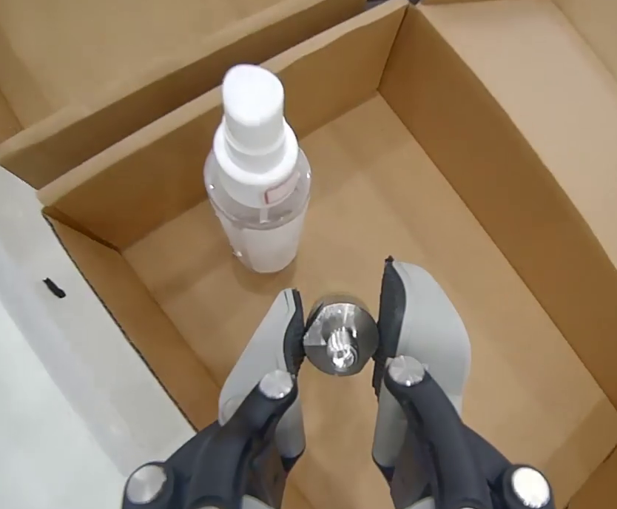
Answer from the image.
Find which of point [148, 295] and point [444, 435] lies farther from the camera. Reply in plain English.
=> Between point [148, 295] and point [444, 435], the one lying at greater depth is point [148, 295].
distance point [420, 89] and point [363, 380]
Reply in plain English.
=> Straight-line distance, point [420, 89] to point [363, 380]: 7.3 inches.
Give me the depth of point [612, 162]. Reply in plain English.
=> From the lens, point [612, 162] is about 8.2 inches away.
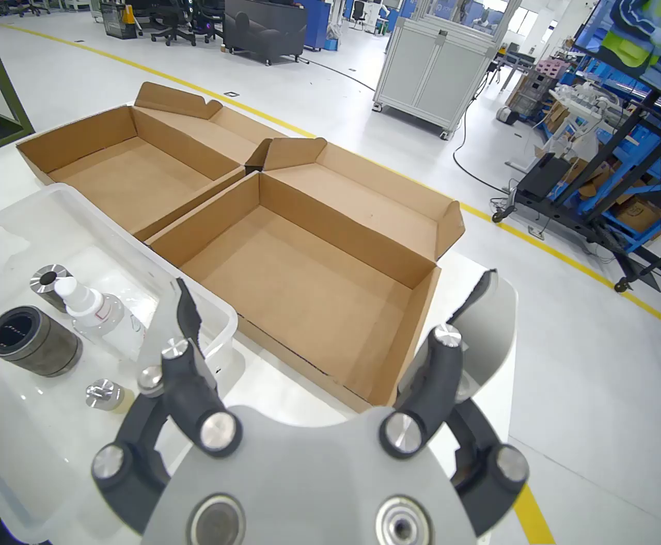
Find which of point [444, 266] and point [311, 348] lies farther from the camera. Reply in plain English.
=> Between point [444, 266] and point [311, 348], the one lying at greater depth is point [444, 266].
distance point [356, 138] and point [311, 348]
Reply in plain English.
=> Straight-line distance, point [356, 138] to point [311, 348]: 81.0 inches.
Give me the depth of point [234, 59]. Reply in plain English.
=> From the lens, point [234, 59] is about 112.0 inches away.
